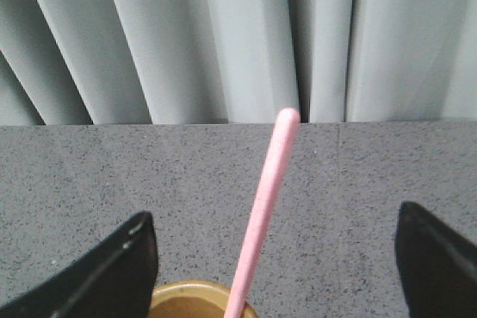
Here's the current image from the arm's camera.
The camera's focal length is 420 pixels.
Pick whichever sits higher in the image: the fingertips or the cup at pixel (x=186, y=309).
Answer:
the fingertips
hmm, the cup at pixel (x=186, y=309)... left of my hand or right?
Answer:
left
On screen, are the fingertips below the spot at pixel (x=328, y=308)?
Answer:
no
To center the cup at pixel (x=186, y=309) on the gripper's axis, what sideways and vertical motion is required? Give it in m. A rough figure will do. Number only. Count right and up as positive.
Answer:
[-0.04, -0.09]
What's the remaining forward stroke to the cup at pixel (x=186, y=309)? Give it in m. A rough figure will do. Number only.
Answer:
0.06
